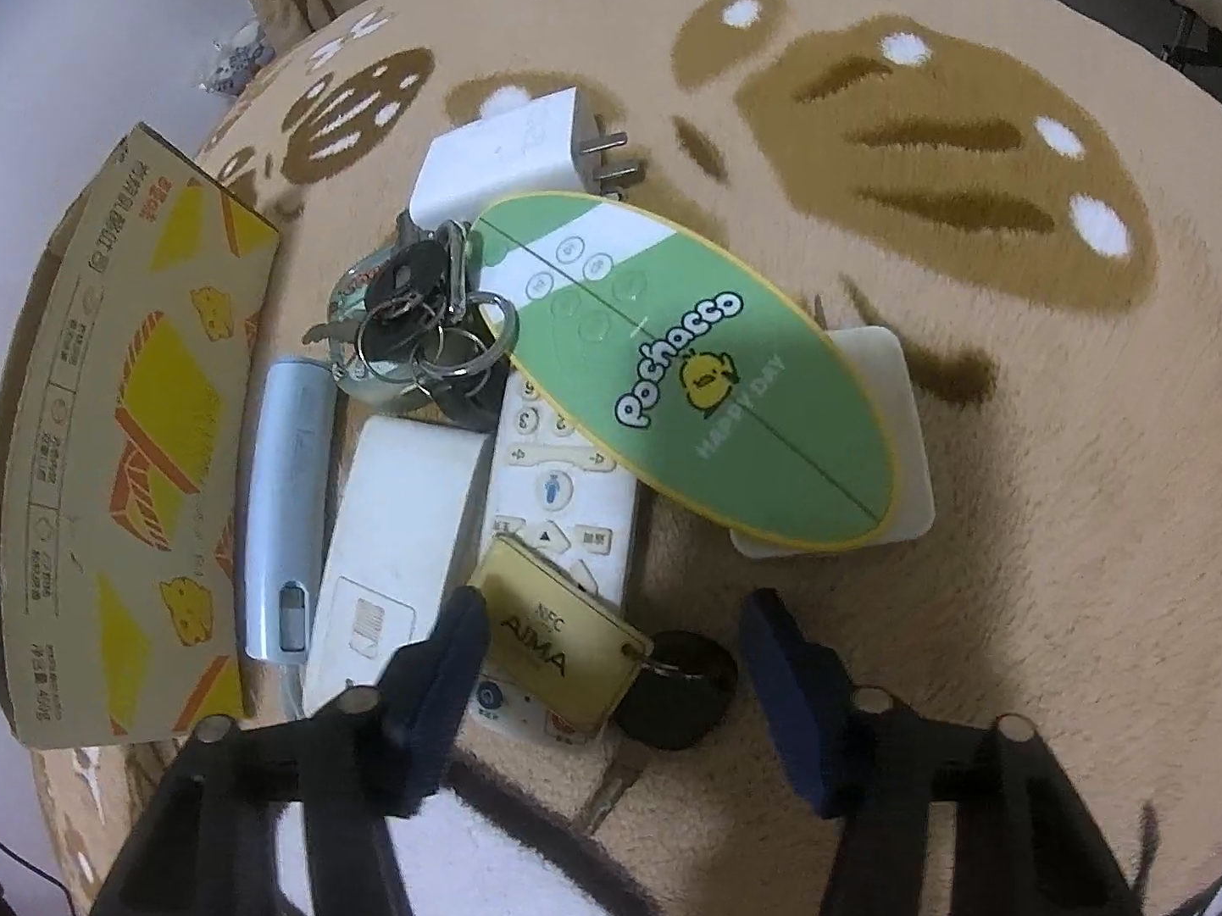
After swapping the gold AIMA tag at pixel (549, 629) with the pale blue tube, is the gold AIMA tag at pixel (549, 629) on the left or right side of the pale blue tube, as seen by the camera? -> left
Approaching the white charger to sweep it over to the pale blue tube: come at it from the left or right, in camera terms? -> right
